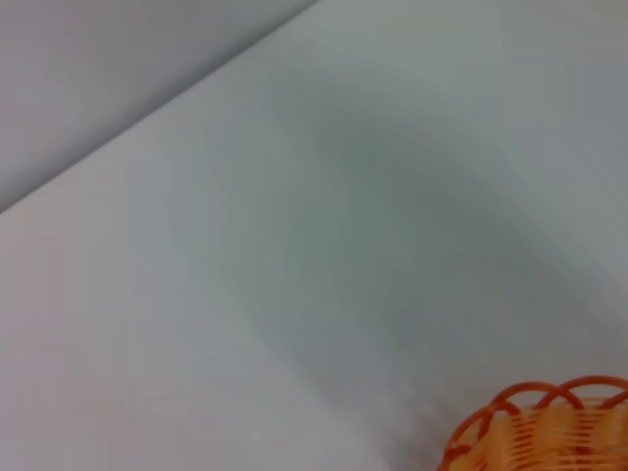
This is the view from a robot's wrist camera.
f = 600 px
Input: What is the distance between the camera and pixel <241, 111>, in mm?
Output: About 381mm from the camera.
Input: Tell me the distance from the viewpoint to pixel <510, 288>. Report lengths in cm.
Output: Pixel <510, 288> sits about 32.2cm away.
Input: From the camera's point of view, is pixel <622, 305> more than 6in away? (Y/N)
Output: Y
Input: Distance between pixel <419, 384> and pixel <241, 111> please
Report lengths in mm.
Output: Roughly 200mm in a straight line.
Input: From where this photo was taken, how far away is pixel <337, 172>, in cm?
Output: It's roughly 35.9cm from the lens.
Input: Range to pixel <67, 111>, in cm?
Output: Depth: 35.6cm.
